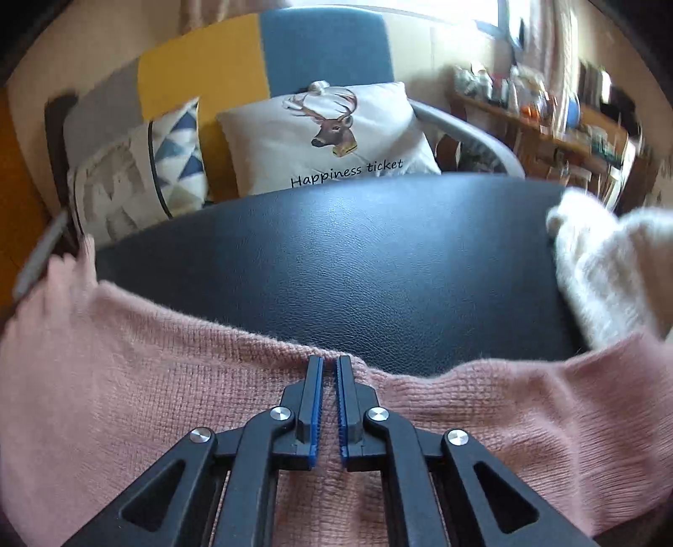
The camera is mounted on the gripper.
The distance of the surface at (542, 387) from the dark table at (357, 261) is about 14.2 cm.
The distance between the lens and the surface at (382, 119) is 51.3 cm.
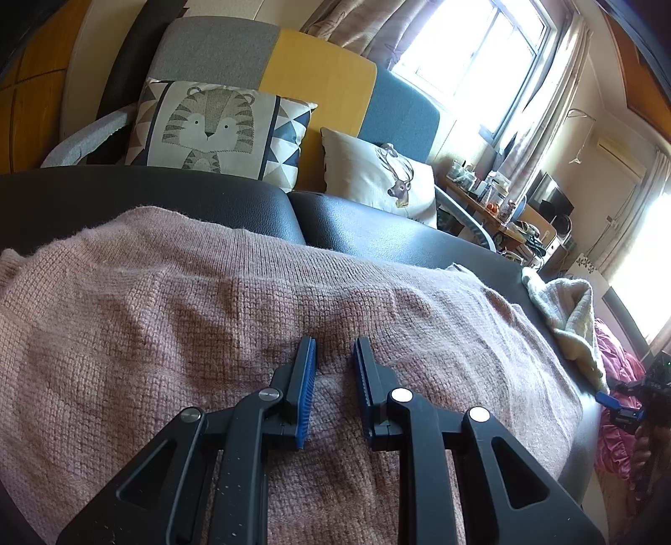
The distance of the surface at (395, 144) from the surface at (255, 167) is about 56.8 cm.
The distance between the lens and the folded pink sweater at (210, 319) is 10.7 cm.
